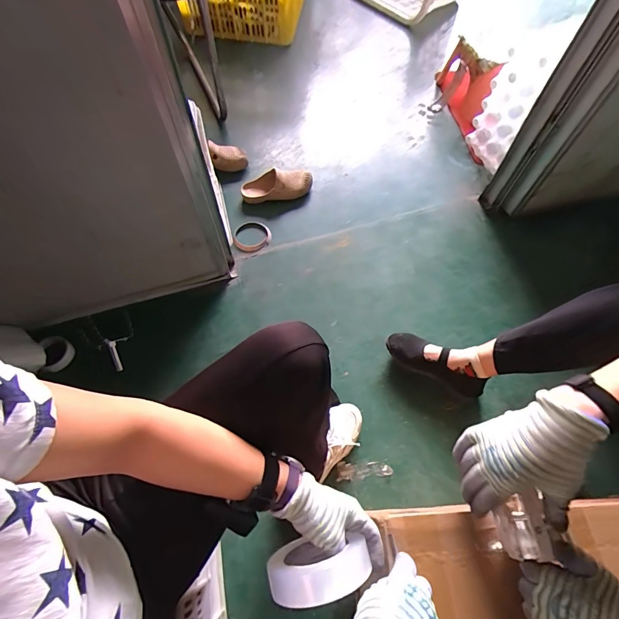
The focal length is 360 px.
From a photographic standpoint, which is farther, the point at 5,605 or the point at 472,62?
the point at 472,62

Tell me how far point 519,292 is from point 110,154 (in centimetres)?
106.0

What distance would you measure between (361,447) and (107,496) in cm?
56.5

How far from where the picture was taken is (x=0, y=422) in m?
0.24

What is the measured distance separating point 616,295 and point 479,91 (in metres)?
0.90

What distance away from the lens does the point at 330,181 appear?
1.25 metres

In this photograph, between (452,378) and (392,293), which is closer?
(452,378)

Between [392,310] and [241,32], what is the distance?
5.189 ft

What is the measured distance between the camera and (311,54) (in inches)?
66.21

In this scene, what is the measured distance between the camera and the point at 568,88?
32.36 inches

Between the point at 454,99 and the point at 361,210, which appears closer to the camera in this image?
the point at 361,210

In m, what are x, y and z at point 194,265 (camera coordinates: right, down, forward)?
(-0.313, -0.119, 0.992)

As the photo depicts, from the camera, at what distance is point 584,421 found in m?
0.38

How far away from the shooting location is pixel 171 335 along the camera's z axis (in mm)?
1023

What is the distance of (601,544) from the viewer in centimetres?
48.2

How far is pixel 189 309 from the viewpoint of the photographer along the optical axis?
3.435 ft

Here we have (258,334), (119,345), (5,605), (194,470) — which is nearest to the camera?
(5,605)

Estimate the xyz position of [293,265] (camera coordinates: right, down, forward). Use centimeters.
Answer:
(-4.9, -13.2, 109.3)

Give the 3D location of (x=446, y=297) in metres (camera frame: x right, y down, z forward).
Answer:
(0.388, -0.033, 1.035)

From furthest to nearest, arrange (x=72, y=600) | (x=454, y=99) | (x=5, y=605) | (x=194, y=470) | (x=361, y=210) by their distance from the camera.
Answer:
1. (x=454, y=99)
2. (x=361, y=210)
3. (x=194, y=470)
4. (x=72, y=600)
5. (x=5, y=605)

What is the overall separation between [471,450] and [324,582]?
0.771 feet

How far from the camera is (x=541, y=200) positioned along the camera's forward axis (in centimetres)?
109.0

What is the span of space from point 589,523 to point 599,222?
1.07 meters
